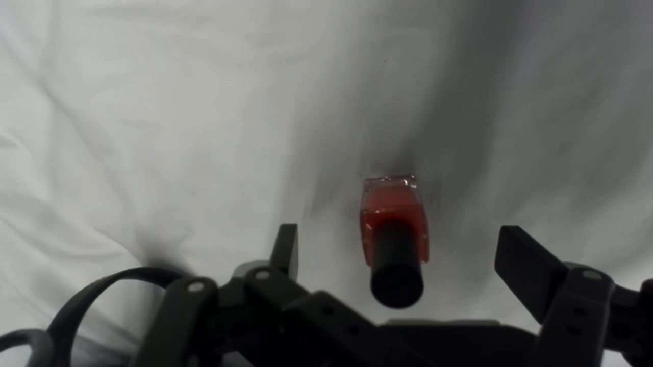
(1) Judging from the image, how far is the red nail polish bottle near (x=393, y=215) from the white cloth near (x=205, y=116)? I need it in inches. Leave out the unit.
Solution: 4.3
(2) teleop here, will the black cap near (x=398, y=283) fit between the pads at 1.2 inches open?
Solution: Yep.
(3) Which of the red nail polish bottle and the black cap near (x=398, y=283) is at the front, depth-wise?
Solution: black cap
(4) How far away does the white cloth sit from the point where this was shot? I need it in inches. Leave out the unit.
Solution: 7.6
